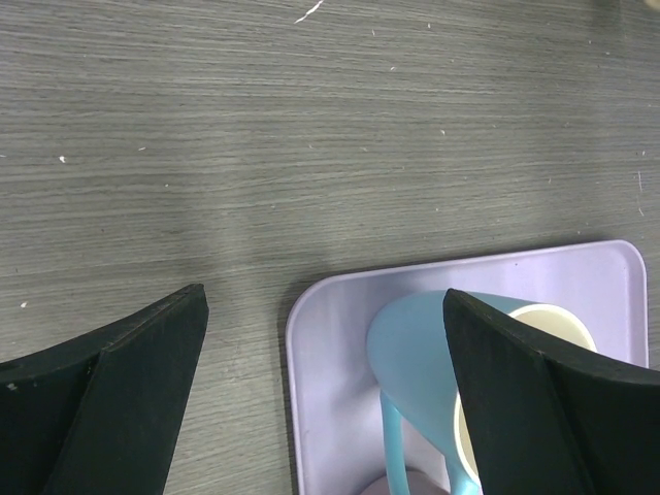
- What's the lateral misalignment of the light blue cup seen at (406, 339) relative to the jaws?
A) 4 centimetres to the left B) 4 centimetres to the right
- B) 4 centimetres to the right
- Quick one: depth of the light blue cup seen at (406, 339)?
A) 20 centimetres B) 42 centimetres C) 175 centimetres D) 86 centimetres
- A) 20 centimetres
